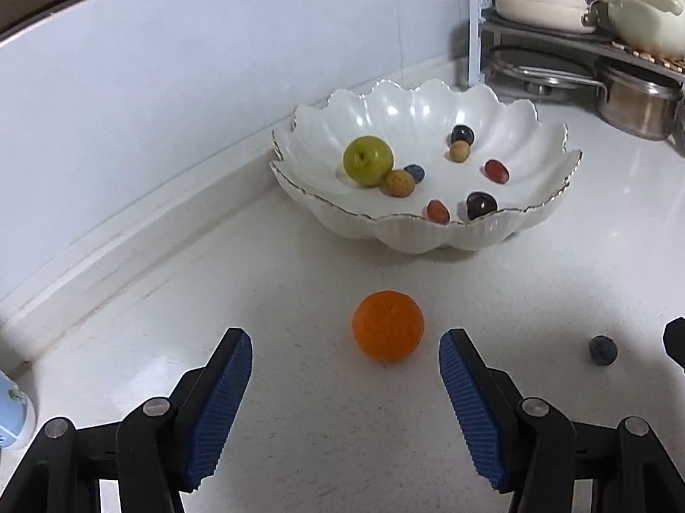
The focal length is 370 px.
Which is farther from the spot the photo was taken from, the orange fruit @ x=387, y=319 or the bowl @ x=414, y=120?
the bowl
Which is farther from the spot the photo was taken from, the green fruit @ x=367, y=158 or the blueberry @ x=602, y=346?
the green fruit
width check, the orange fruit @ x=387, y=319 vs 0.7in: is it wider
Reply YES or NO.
YES
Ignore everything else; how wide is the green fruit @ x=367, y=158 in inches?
1.7in
